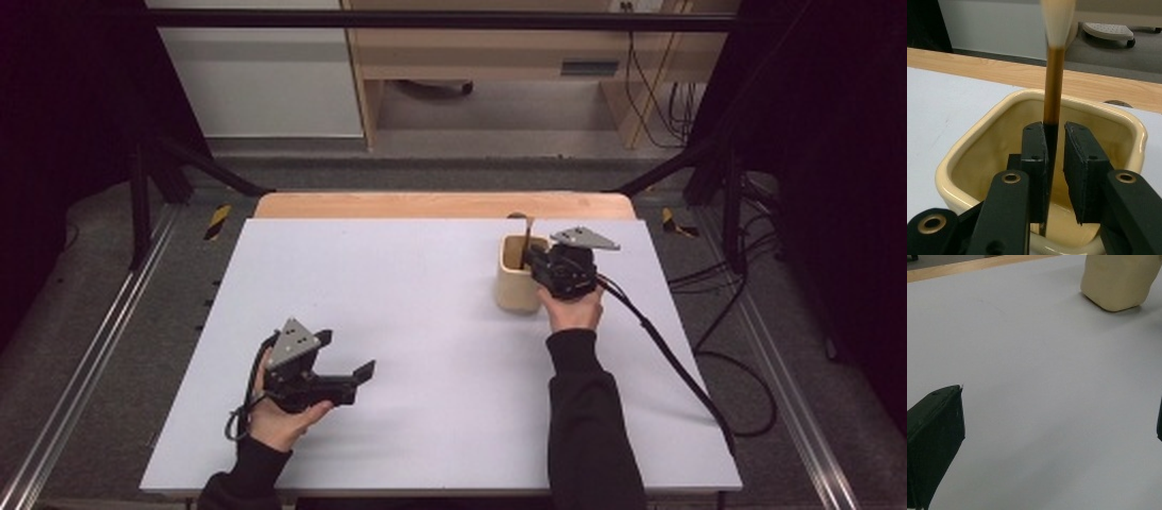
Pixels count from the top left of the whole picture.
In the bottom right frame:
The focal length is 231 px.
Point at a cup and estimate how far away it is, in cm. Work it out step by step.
Location: (1116, 282)
Endpoints: (1081, 283), (1151, 283)
Apparent span = 1151 - 1081 = 70 px
True span: about 9.6 cm
Distance from the camera = focal length * true span / apparent span = 231 * 9.6 / 70 = 31.7 cm
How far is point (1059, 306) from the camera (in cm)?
33.2
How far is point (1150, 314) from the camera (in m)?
0.337
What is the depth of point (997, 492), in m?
0.156
